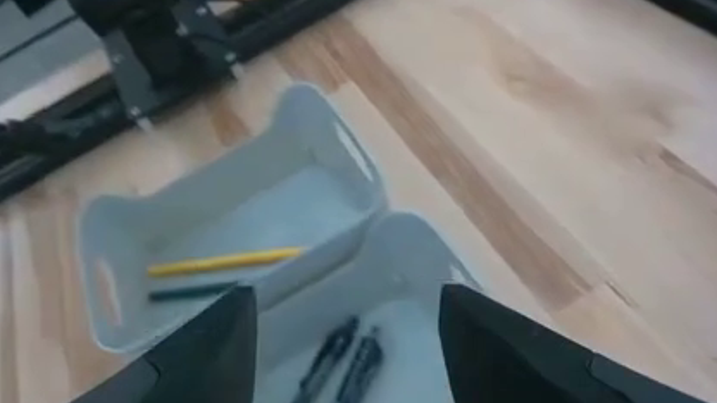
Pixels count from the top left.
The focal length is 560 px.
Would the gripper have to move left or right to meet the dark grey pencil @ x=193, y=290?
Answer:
left
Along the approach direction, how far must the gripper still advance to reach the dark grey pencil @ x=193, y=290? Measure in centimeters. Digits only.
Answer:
27.8
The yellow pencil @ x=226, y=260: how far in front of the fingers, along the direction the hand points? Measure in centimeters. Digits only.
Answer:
28.7
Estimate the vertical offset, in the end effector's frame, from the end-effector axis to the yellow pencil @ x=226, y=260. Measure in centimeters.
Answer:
12.9 down
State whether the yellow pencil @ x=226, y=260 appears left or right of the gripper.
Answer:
left
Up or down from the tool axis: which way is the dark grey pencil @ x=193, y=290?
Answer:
down
